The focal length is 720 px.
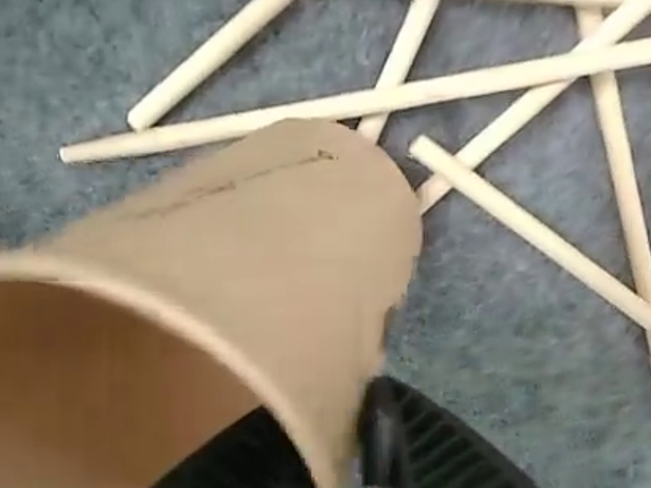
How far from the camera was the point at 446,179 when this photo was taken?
0.623 feet

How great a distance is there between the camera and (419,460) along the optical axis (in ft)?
0.352

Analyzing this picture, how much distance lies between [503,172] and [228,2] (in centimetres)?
8.3

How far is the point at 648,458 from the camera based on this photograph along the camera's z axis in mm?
221

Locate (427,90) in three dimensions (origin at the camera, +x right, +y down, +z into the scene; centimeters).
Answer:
(2.6, -3.9, 18.5)

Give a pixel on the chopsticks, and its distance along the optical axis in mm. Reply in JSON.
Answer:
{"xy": [640, 108], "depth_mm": 192}

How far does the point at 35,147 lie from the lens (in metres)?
0.190

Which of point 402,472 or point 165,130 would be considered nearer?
point 402,472

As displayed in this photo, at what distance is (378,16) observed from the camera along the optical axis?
183mm

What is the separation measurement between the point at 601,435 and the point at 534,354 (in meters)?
0.037

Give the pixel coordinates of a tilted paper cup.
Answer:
(184, 330)

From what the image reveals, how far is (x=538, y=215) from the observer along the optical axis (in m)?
0.198

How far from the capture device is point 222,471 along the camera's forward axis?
0.342 ft

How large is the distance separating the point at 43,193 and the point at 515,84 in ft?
0.410

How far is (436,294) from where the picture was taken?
20.2cm

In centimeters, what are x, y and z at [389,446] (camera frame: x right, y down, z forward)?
(1.0, 3.2, 11.4)

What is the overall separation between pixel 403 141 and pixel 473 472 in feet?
0.351

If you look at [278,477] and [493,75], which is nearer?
[278,477]
